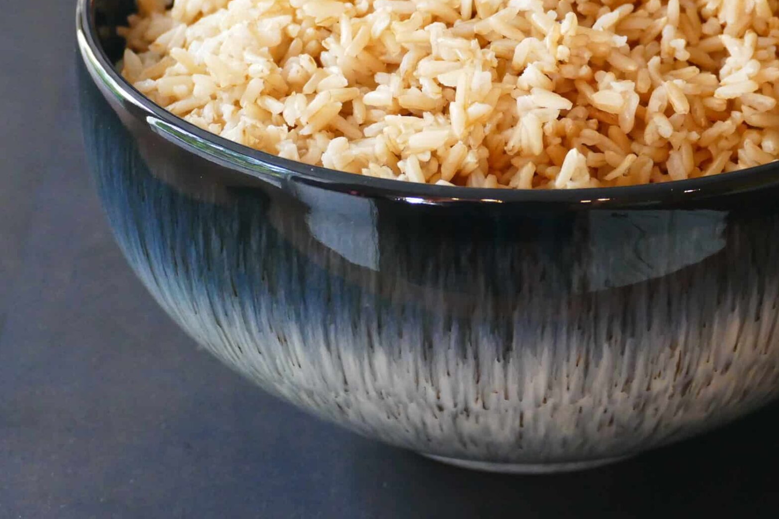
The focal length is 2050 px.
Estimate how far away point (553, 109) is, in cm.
31.9
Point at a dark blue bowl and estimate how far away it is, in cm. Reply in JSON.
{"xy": [513, 260], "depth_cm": 29.8}
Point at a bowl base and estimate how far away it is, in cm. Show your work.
Pixel: (527, 464)
Edges: (422, 454), (630, 456)
Apparent span = sqrt((630 - 422)**2 + (456 - 454)**2) = 208 px
True span ~ 3.5 cm
Distance = focal length * true span / apparent span = 2050 * 3.5 / 208 = 34.5 cm
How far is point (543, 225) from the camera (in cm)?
29.6
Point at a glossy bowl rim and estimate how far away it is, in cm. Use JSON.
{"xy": [506, 194], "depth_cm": 29.5}
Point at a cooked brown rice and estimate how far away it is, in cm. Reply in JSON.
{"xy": [531, 23], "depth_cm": 32.9}
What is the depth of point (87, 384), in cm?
37.9
